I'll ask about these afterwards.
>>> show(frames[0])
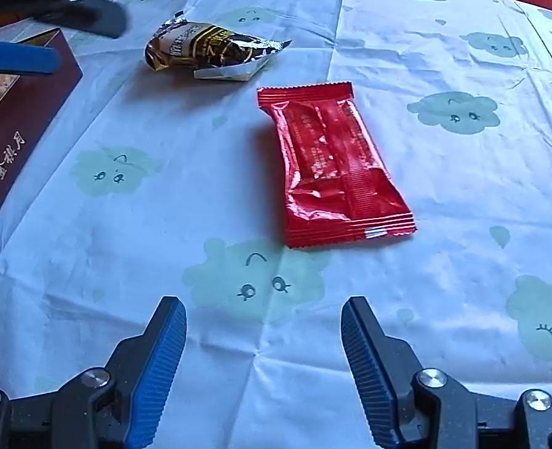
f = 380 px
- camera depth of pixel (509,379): 13 cm
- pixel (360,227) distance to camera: 18 cm
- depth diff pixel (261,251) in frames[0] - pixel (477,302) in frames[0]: 3 cm
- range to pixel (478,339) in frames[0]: 14 cm
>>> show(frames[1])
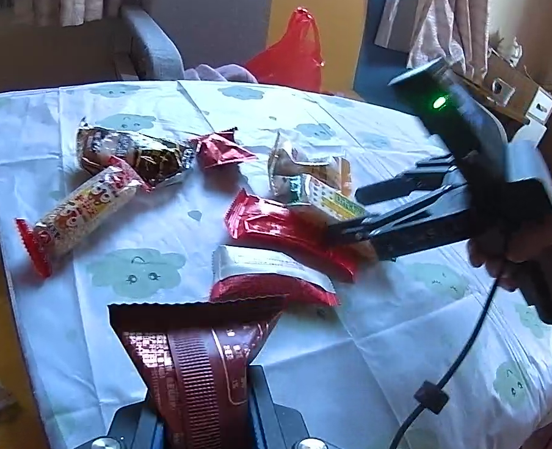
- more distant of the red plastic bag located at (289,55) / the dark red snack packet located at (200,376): the red plastic bag
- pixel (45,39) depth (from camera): 102 cm
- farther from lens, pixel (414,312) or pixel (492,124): pixel (414,312)
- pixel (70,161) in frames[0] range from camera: 24 cm
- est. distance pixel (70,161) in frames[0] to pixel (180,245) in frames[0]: 12 cm
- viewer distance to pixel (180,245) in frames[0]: 19 cm
